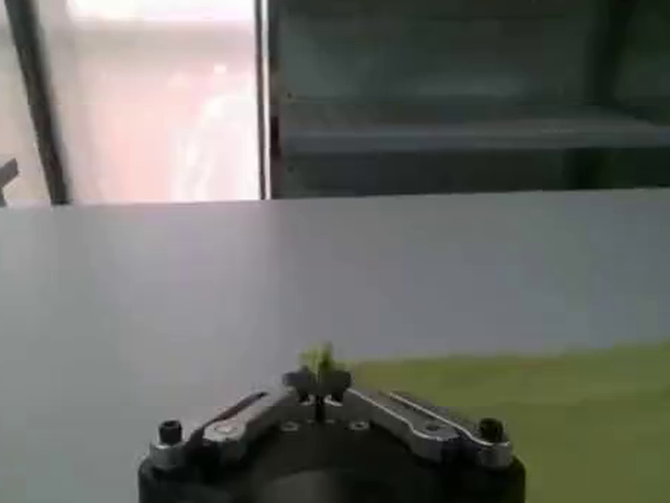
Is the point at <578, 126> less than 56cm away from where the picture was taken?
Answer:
no
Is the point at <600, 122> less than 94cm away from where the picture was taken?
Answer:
no
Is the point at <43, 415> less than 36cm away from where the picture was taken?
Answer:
yes
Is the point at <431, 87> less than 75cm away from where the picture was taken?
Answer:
no
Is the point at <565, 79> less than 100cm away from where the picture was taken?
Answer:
no
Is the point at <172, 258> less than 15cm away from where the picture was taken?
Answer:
no
